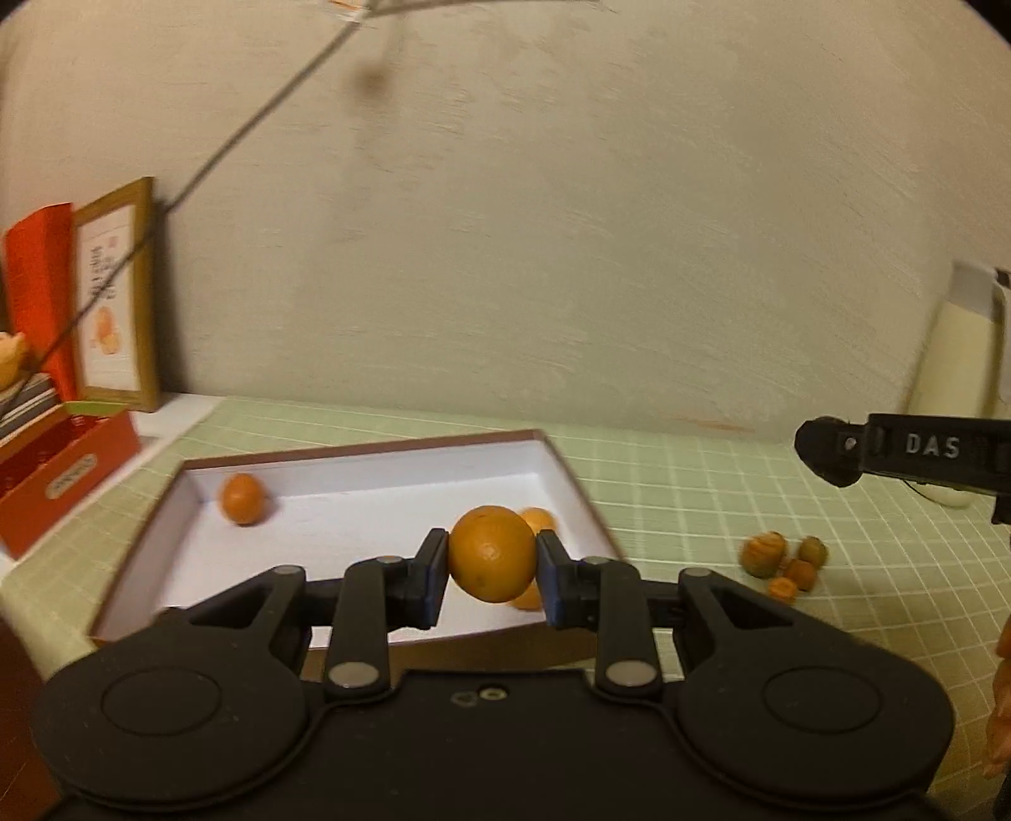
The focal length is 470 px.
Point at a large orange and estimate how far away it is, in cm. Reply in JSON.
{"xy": [493, 554], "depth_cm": 12.8}
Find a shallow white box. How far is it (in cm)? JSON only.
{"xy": [345, 506], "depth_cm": 38.3}
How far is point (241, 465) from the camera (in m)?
0.37
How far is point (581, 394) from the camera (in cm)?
53.1
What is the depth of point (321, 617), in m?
0.09
